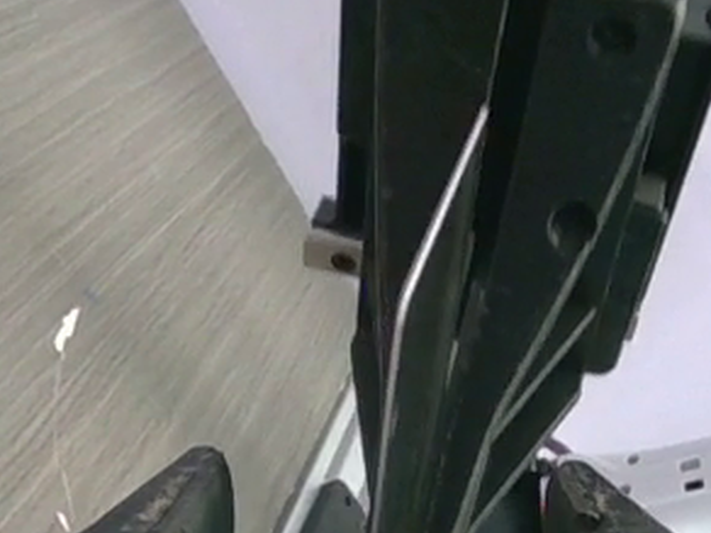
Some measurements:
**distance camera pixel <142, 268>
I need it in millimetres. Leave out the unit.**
537

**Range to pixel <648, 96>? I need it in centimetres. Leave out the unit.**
17.5

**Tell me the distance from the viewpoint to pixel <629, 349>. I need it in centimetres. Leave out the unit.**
75.7

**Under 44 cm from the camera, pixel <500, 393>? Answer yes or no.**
yes

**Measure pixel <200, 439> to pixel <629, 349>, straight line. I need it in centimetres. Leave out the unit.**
36.4

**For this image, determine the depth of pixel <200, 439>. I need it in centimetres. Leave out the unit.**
52.1

